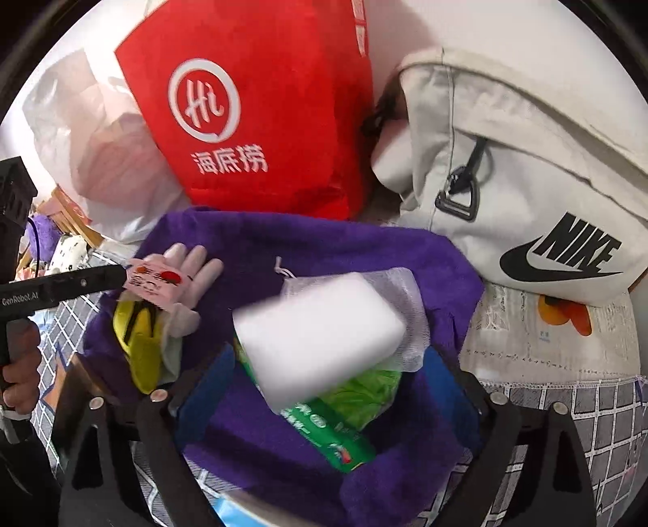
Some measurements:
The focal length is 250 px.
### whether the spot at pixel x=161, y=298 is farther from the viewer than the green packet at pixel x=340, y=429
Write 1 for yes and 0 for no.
1

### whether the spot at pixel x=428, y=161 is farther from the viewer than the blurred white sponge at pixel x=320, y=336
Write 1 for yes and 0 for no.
1

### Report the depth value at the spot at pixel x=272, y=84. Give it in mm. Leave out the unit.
134

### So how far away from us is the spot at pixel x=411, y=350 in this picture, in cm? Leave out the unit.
13.9

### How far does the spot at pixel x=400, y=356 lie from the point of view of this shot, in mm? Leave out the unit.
139

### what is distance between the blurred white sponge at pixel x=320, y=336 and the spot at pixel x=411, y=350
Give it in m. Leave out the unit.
0.058

